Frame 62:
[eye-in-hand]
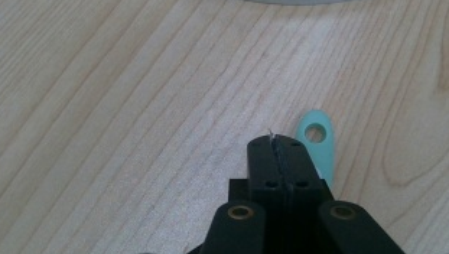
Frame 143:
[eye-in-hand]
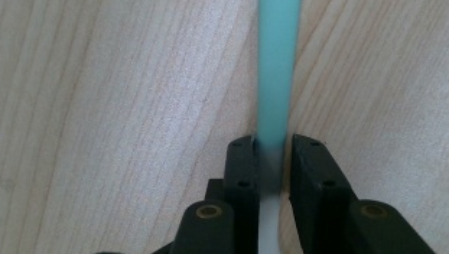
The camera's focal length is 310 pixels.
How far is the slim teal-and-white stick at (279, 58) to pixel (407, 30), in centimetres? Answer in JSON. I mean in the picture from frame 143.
{"answer_cm": 4.4}
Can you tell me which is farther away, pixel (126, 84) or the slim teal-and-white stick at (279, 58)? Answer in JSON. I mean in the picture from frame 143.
{"answer": "pixel (126, 84)"}
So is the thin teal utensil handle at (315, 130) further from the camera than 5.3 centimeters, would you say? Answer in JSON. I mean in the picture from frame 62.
{"answer": true}
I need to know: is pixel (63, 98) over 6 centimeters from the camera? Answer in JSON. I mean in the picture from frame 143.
{"answer": true}
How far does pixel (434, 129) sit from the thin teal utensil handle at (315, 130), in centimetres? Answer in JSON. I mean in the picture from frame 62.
{"answer_cm": 4.3}
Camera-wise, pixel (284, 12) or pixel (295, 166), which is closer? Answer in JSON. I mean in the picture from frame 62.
{"answer": "pixel (295, 166)"}
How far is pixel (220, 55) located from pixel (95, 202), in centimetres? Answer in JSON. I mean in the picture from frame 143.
{"answer_cm": 6.9}
